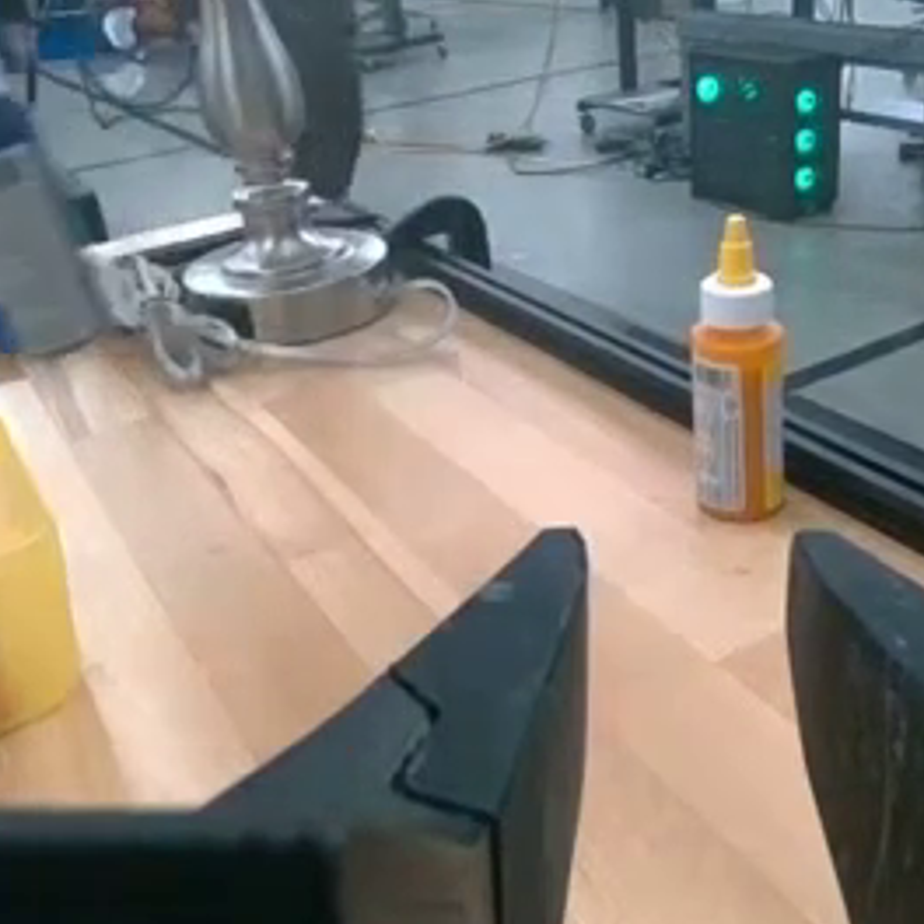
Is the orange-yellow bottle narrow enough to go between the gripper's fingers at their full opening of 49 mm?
Yes.
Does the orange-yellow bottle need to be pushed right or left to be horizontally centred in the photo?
Left.
